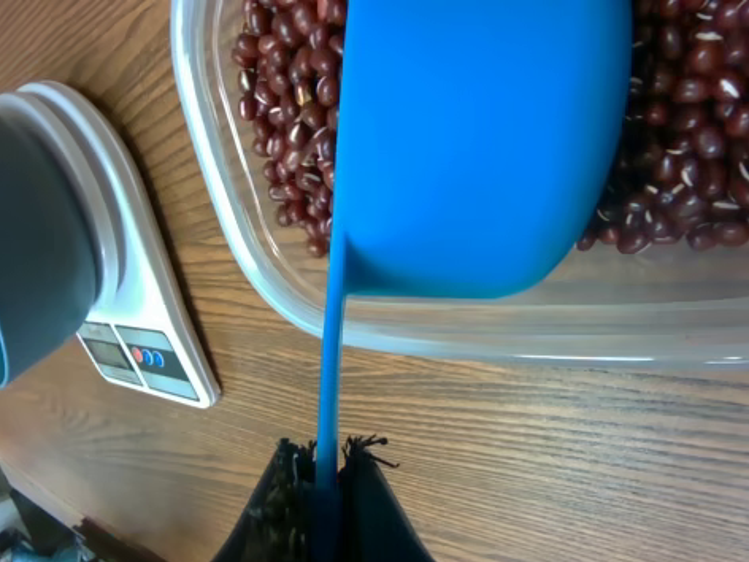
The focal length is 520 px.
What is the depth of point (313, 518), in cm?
6.7
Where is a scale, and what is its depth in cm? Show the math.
Position in the image: (137, 332)
Opposite edges: (41, 82), (163, 397)
Size in the image = √((163 - 41)² + (397 - 82)²) = 338 px
Actual size ≈ 21.5 cm
Distance from the camera = focal length × actual size / size in the image = 520 × 21.5 / 338 = 33.1 cm
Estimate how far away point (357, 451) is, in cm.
8.6
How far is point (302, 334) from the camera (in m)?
0.270
